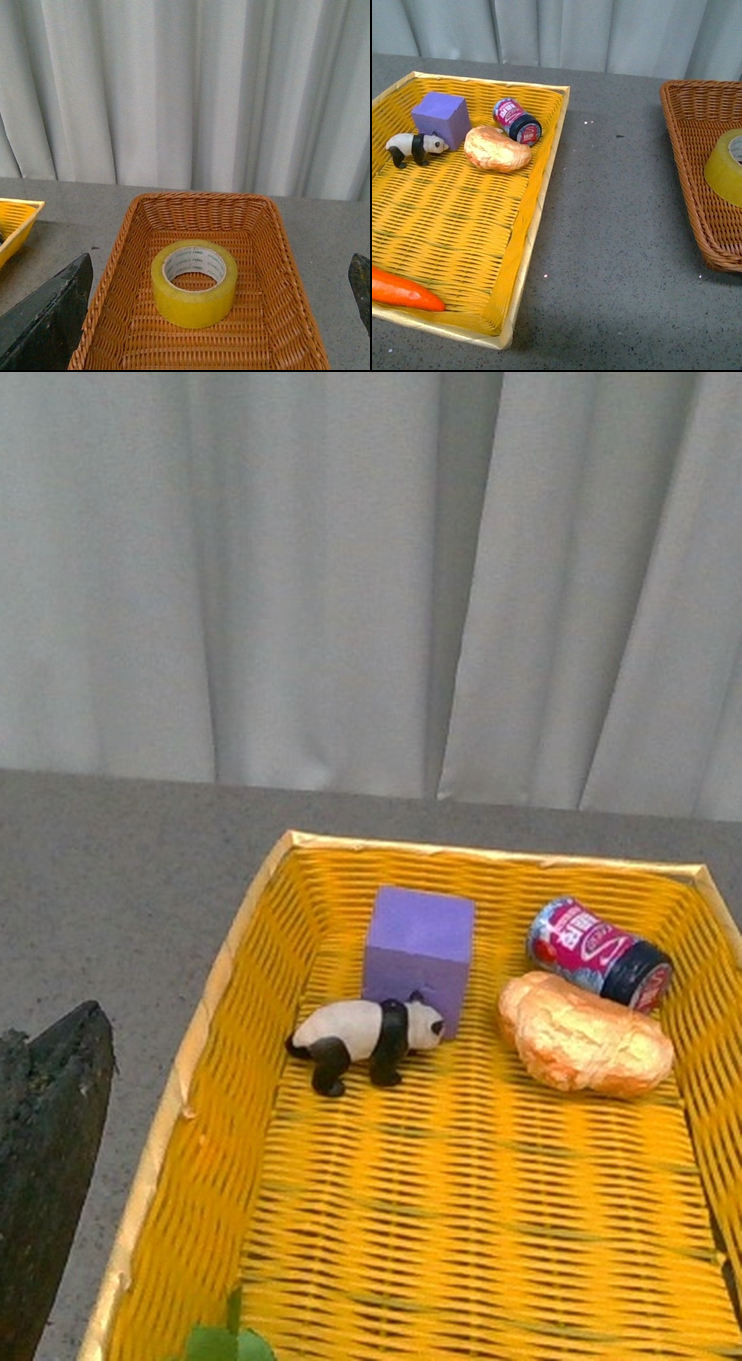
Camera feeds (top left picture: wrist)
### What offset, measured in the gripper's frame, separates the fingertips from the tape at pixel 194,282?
In gripper coordinates, the offset from the fingertips to the tape at pixel 194,282 is 0.0 inches left, 10.7 inches down and 9.9 inches forward.

